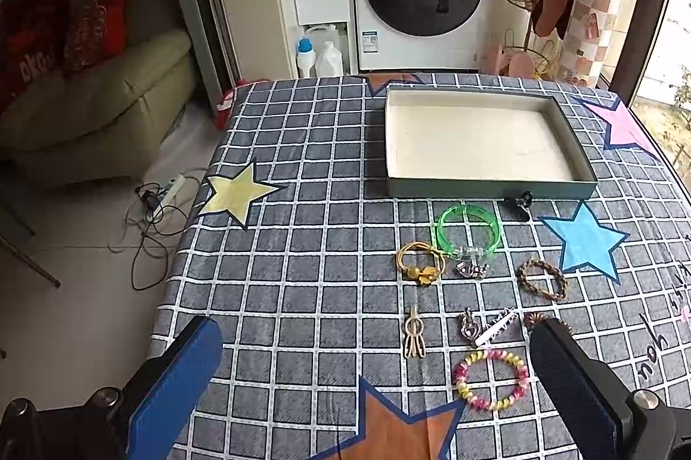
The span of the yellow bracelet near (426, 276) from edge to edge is 5.6 cm.
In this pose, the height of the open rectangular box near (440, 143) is 3.5 cm.
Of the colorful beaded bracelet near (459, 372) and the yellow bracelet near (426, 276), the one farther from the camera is the yellow bracelet.
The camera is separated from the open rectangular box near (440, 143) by 52.7 cm.
